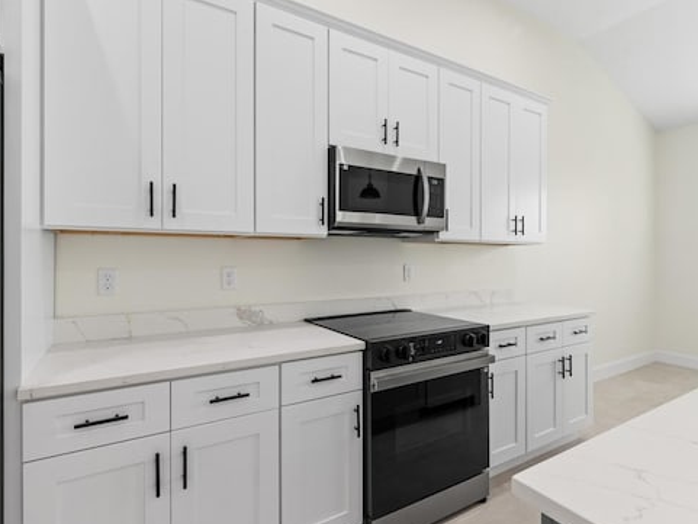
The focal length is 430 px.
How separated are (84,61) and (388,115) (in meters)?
1.48

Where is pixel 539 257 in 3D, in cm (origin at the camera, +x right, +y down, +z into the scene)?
(168, -4, 386)

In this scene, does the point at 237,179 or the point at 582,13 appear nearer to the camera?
the point at 237,179

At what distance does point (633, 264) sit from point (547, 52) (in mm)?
2571

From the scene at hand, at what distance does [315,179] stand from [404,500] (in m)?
1.57

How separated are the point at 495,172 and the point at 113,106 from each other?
7.70 ft

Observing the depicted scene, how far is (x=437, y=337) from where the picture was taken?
209cm

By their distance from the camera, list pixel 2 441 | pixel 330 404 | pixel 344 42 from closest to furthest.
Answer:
pixel 2 441 → pixel 330 404 → pixel 344 42

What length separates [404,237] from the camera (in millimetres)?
2622

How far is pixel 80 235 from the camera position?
1859 mm

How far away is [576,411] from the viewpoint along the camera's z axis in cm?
301

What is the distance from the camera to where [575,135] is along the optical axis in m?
4.20

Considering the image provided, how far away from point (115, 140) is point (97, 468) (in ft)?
3.89

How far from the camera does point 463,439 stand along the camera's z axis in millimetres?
2212

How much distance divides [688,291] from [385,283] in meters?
4.24

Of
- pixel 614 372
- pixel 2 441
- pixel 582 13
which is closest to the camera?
pixel 2 441

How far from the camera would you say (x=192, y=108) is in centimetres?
179

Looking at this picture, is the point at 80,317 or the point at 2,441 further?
the point at 80,317

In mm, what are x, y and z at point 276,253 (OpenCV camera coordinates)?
(-417, -50, 2399)

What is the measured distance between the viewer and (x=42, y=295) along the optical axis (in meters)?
1.57

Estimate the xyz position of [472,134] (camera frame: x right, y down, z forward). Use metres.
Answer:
(0.80, -0.83, 2.82)

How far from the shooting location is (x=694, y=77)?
4316 millimetres

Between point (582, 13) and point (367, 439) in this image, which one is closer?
point (367, 439)
